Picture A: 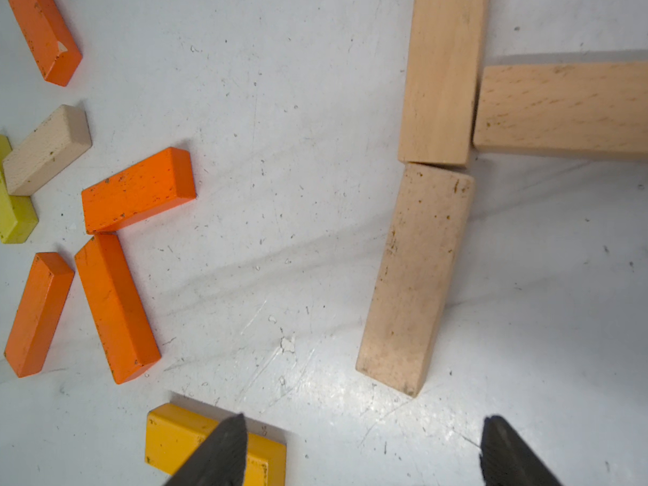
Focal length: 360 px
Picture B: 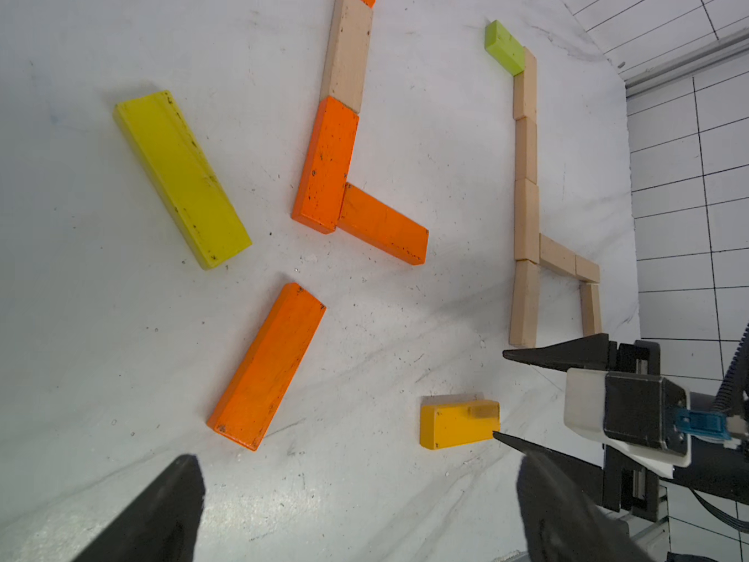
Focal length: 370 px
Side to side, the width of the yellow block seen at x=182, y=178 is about 3.0 cm.
